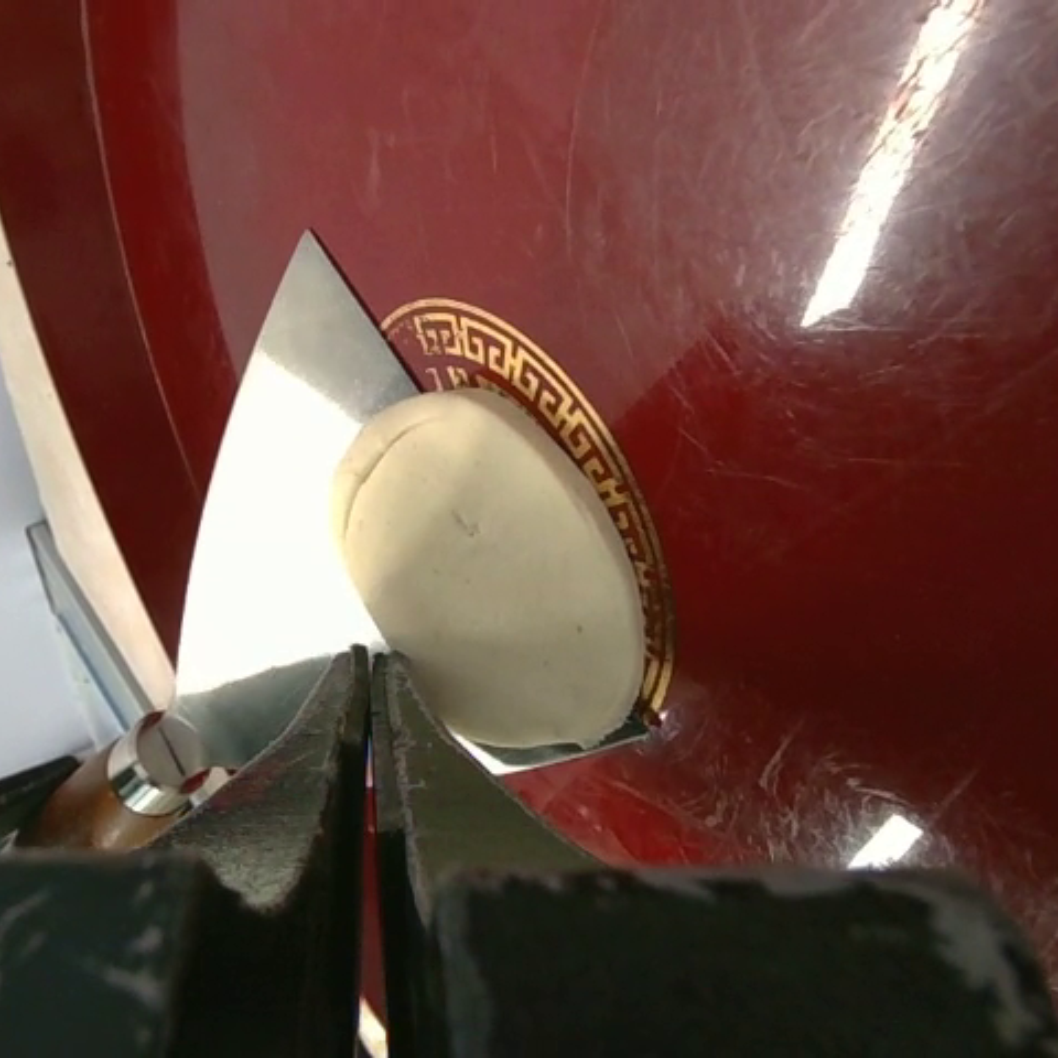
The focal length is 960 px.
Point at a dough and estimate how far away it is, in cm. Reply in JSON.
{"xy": [472, 527], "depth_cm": 12.6}
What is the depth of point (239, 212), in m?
0.16
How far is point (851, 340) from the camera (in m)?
0.08
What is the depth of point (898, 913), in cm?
3.3
